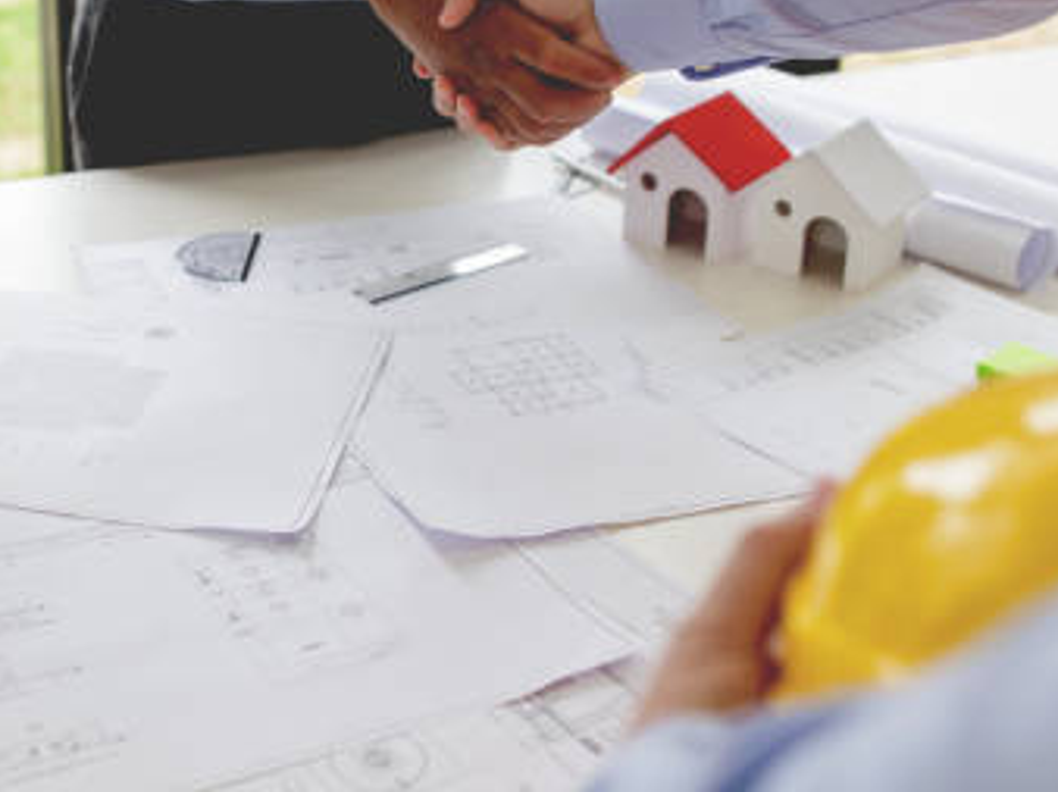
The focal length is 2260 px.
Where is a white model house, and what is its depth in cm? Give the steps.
Location: (834, 208)
Edge pixels: (746, 242), (918, 180)
Size in pixels = sqrt((918 - 746)**2 + (242 - 180)**2) = 183 px
Actual size ~ 13.9 cm
Depth = focal length * actual size / size in pixels = 2260 * 13.9 / 183 = 171.7 cm
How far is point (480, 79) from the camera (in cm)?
181.8
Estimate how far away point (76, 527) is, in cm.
138.7
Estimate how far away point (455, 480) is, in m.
1.426
